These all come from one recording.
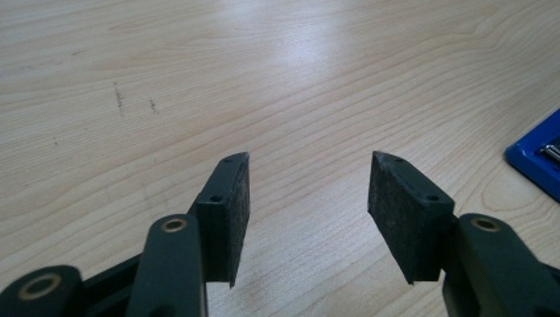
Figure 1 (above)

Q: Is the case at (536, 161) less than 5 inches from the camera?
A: No.
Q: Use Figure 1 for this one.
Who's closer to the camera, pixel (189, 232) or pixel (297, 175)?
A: Pixel (189, 232).
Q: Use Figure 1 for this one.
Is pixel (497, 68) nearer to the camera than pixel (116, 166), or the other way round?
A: Pixel (116, 166).
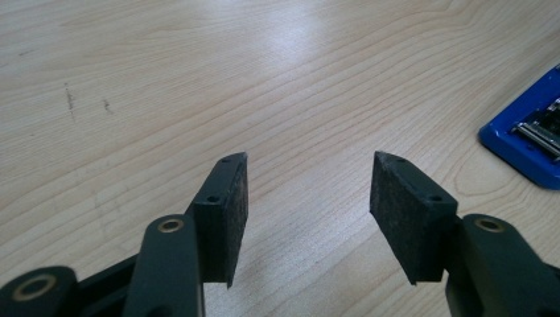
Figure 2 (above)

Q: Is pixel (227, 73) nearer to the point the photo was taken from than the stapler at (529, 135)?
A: No.
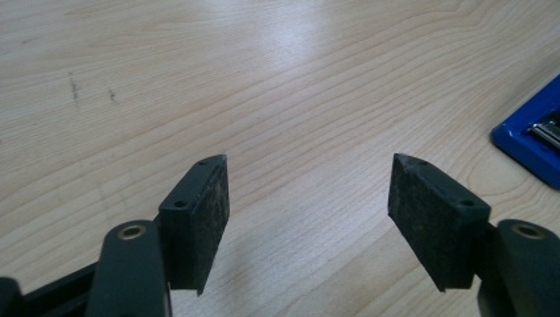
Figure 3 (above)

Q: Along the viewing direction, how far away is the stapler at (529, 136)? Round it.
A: 6 inches.
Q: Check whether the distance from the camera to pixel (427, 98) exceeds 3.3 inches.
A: Yes.
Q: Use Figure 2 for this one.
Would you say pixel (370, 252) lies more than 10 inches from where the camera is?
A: No.
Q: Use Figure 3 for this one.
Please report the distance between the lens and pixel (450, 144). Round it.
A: 7 inches.
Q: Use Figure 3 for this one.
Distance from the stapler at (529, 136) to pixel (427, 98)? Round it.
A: 2 inches.
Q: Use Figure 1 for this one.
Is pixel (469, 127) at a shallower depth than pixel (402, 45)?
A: Yes.
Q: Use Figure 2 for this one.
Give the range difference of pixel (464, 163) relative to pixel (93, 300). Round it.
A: 4 inches.
